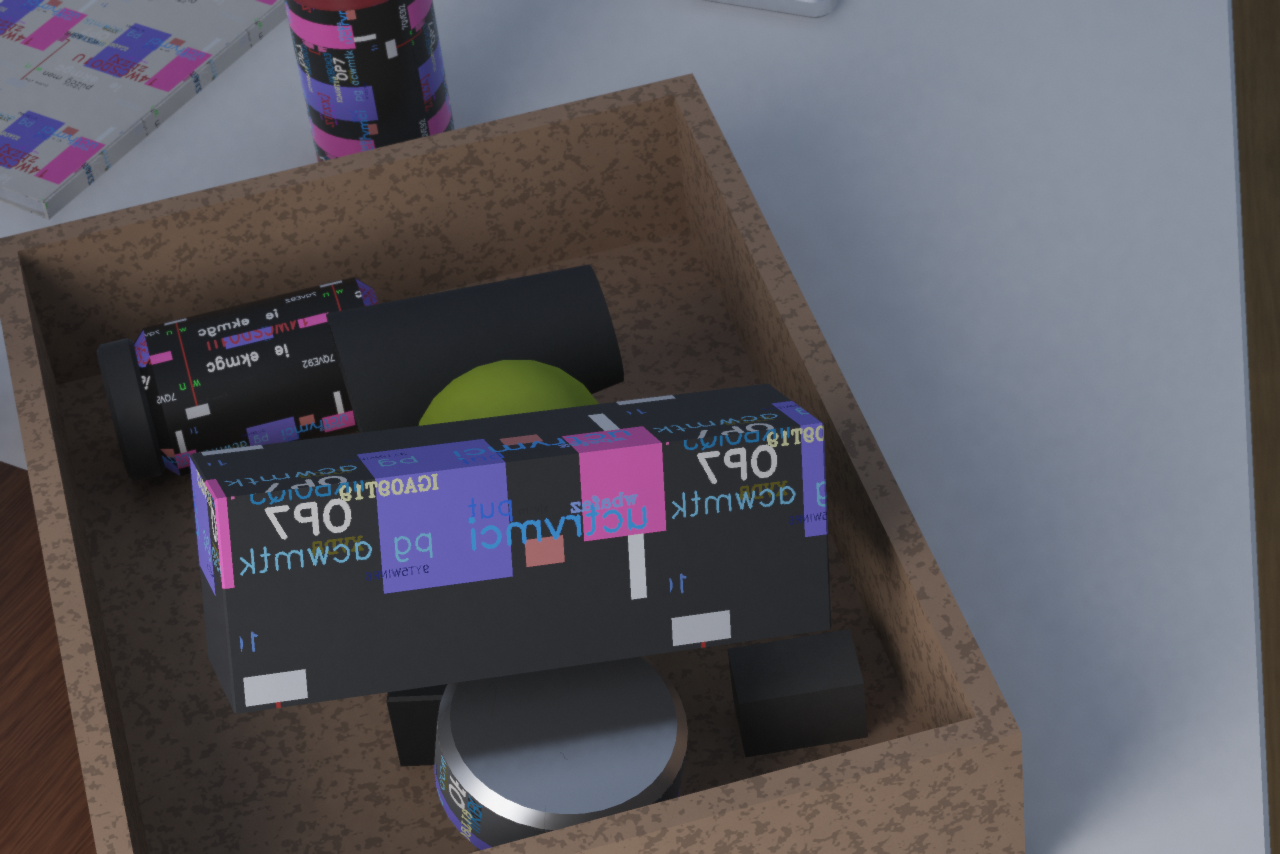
1. Out of the can located at 557,748 and the jar located at 230,379, which is closer in?
A: the can B: the jar
A
2. More than 2100 millimetres between the camera and the surface at 175,480?
A: No B: Yes
A
3. What's the distance between the cup located at 469,336 and the box located at 510,544?
A: 114 millimetres B: 227 millimetres C: 161 millimetres D: 81 millimetres
C
4. At what distance from the camera does the surface at 626,787 appear?
A: 385 millimetres B: 638 millimetres C: 1058 millimetres D: 232 millimetres
C
5. If I drew a straight line from the jar located at 230,379 to the can located at 557,748, how long would it be?
A: 258 millimetres B: 127 millimetres
A
6. what is distance of the cup located at 469,336 to the camera
A: 1187 millimetres B: 1730 millimetres
A
7. Tell me how far into the scene the box located at 510,544 sits, measured from the camera.
A: 499 millimetres B: 722 millimetres C: 1044 millimetres
C
8. In three-dimensional space, how far apart are the surface at 483,11 and the surface at 626,787?
A: 2273 millimetres B: 4553 millimetres C: 1134 millimetres D: 566 millimetres
D
